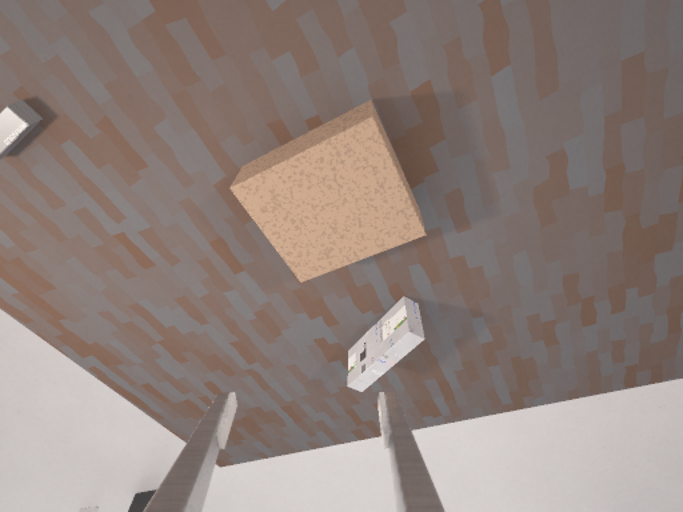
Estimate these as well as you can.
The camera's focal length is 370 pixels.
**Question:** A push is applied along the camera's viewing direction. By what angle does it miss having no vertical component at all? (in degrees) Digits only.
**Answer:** 53

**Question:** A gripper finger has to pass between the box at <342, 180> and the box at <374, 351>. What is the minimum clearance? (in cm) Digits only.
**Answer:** 10.6

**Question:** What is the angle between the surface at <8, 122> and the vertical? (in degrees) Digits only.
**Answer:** 90

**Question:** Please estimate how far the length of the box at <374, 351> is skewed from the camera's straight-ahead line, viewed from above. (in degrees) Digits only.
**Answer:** 30

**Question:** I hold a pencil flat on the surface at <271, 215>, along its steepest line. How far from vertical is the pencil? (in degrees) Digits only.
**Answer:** 90

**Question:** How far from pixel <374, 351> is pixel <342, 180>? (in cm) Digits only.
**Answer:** 23.4

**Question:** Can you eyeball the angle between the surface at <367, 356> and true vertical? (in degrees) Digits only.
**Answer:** 0

